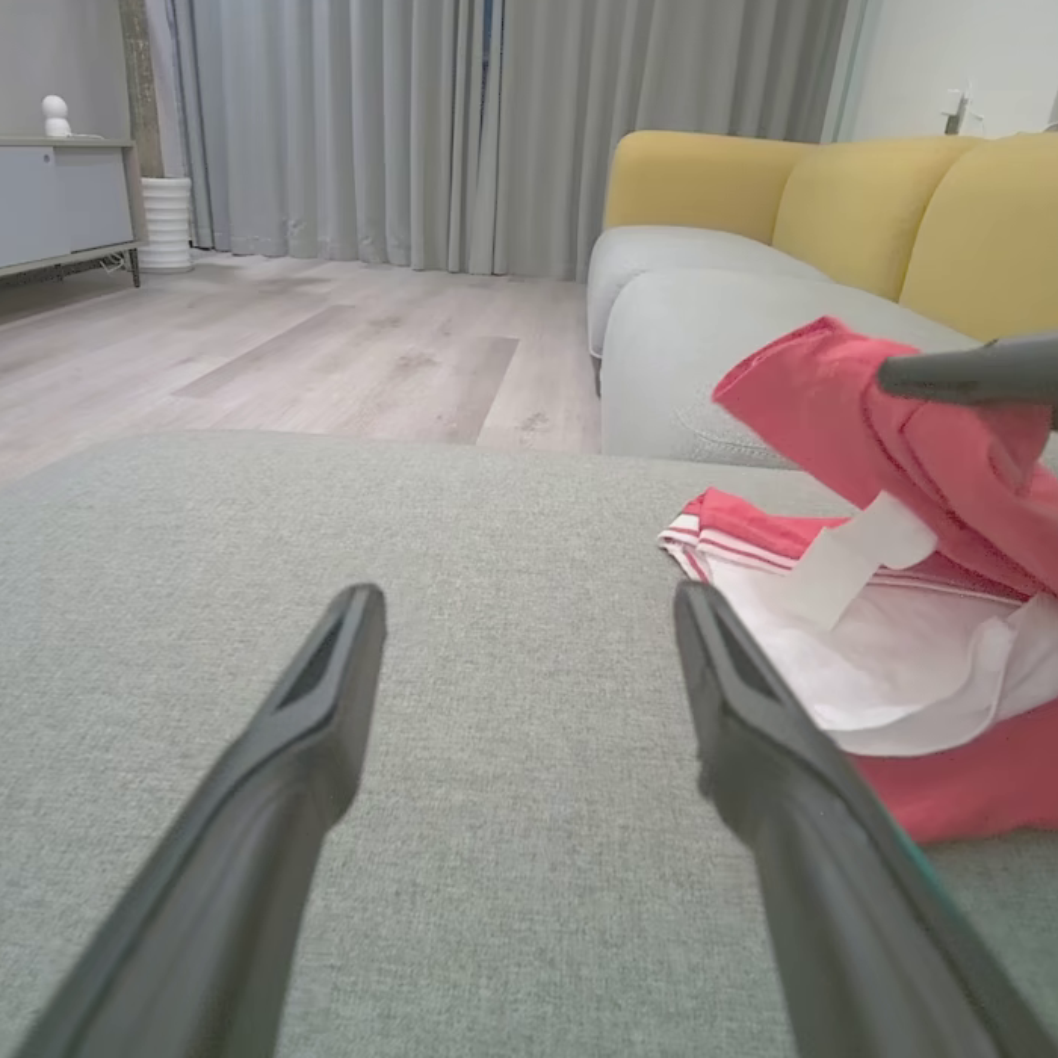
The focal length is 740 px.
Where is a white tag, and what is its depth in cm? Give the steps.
Pixel: (883, 538)
Edges: (784, 611), (914, 515)
Size in pixels = √((914 - 784)² + (611 - 515)²) = 162 px
True size ≈ 5.7 cm
Distance from the camera = focal length · true size / size in pixels = 740 · 5.7 / 162 = 26.0 cm
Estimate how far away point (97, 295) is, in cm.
253.6
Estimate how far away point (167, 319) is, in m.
2.30
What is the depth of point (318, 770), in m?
0.08
